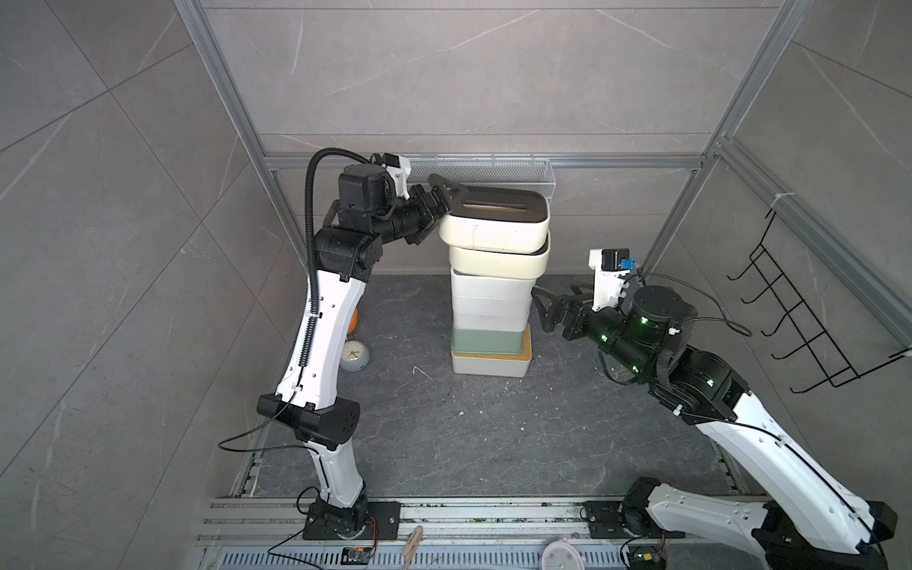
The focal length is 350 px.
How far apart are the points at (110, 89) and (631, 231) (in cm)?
125.9
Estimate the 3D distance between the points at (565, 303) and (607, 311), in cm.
6.4
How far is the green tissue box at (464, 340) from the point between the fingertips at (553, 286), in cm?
35.9
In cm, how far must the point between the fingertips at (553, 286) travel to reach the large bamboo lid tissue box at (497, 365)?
41.5
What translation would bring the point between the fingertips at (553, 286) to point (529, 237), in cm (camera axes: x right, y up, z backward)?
-3.9, 8.9, -1.2
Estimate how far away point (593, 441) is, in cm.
86.5
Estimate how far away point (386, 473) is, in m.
0.816
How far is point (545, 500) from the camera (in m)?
0.784
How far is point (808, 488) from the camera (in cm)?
38.2
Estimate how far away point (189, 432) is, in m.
0.712
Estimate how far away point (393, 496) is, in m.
0.786
